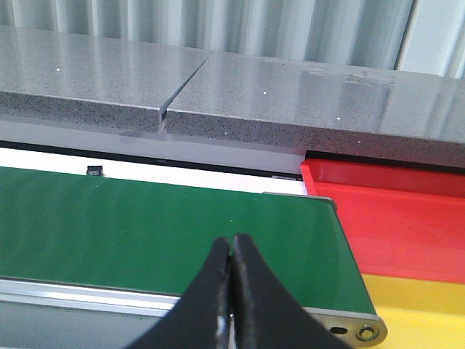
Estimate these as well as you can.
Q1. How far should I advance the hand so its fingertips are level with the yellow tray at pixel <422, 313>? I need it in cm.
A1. 17.2 cm

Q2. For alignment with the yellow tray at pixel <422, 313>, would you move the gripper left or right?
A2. Right

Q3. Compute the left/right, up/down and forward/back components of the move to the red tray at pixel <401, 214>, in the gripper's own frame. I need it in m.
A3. Right: 0.229 m; down: 0.165 m; forward: 0.343 m

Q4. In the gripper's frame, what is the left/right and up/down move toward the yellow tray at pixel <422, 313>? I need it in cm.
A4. Right: 17.6 cm; down: 17.7 cm

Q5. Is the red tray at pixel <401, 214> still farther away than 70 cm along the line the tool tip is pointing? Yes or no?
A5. No

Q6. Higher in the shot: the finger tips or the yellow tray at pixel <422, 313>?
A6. The finger tips

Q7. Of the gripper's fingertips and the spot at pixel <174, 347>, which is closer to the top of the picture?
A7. The gripper's fingertips

